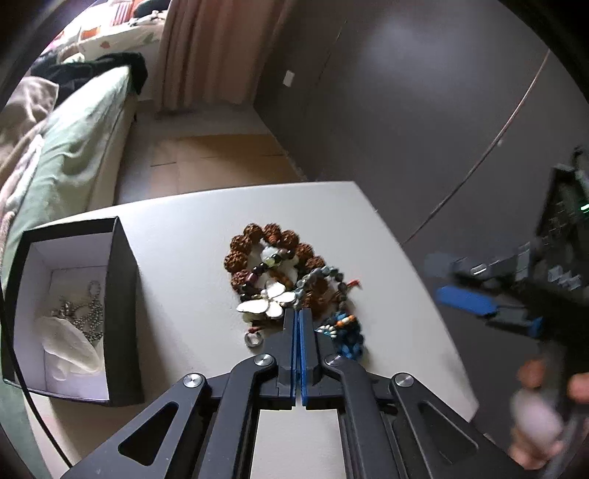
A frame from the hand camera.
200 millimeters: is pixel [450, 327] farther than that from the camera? Yes
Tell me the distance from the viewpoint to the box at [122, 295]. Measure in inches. The depth is 4.4 inches.
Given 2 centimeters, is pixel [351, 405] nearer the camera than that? No
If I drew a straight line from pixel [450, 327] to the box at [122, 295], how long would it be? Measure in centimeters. Around 70.9 centimeters, point to point.
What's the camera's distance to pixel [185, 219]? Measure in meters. Somewhere near 0.197 meters.
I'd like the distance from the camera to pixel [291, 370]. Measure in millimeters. Close to 75 millimeters.
